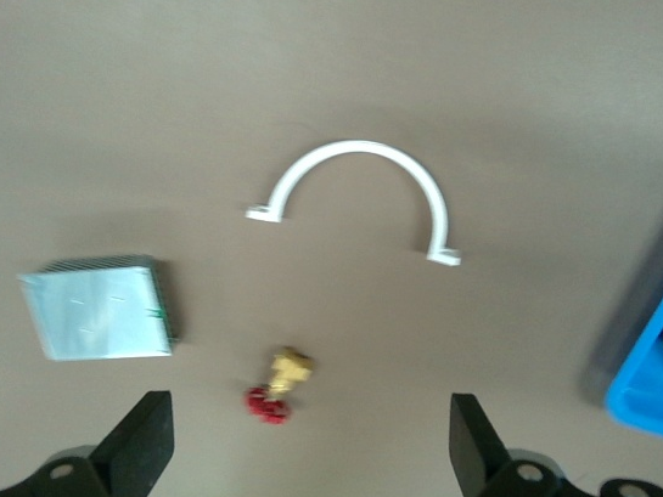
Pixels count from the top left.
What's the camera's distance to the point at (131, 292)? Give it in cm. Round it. Roughly 46 cm from the viewpoint.
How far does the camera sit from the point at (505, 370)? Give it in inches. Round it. Its depth is about 20 in.
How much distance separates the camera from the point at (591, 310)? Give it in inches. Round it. Its depth is about 18 in.
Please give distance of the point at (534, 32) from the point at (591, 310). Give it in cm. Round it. They're about 27 cm apart.
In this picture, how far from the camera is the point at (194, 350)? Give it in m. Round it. I'd estimate 0.52 m.
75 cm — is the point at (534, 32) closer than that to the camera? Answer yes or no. Yes
